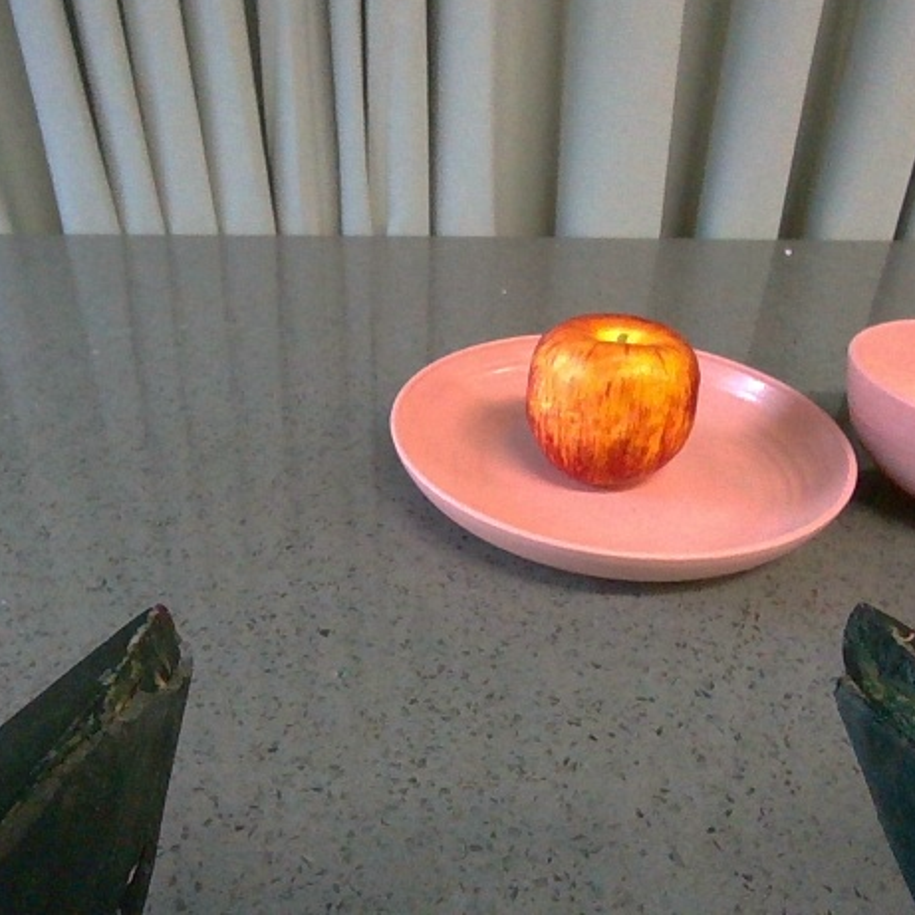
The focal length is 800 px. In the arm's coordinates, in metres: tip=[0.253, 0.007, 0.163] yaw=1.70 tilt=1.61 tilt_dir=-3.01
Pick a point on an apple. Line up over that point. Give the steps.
Apple: pixel (614, 378)
Going straight down, the gripper lands: below the picture
Gap right in the picture ≈ 0.063 m
Gap up in the picture ≈ 0.201 m
Picture right, in the arm's axes = (cos(yaw), sin(yaw)) = (cos(1.70), sin(1.70)) = (-0.129, 0.992)
Picture up, in the arm's axes = (-sin(yaw), cos(yaw)) = (-0.992, -0.129)
Move = gap right × picture right + gap up × picture up = 0.063 × (-0.129, 0.992) + 0.201 × (-0.992, -0.129) = (-0.208, 0.037) m
Target = tip + move = (0.253, 0.007) + (-0.208, 0.037) = (0.045, 0.044) m
Length of the move = √((-0.208)² + 0.037²) = 0.211 m
Lined up to begin with (within 0.02 m)? 0.211 ≥ 0.02, so no
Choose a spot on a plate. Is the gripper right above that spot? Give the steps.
Plate: pixel (765, 473)
Going straight down, the gripper lands: below the picture
Gap right in the picture ≈ 0.142 m
Gap up in the picture ≈ 0.223 m
Picture right, in the arm's axes = (cos(yaw), sin(yaw)) = (cos(1.70), sin(1.70)) = (-0.129, 0.992)
Picture up, in the arm's axes = (-sin(yaw), cos(yaw)) = (-0.992, -0.129)
Move = gap right × picture right + gap up × picture up = 0.142 × (-0.129, 0.992) + 0.223 × (-0.992, -0.129) = (-0.240, 0.112) m
Target = tip + move = (0.253, 0.007) + (-0.240, 0.112) = (0.013, 0.119) m
Length of the move = √((-0.240)² + 0.112²) = 0.265 m
Lined up (within 0.02 m)? 0.265 ≥ 0.02, so no
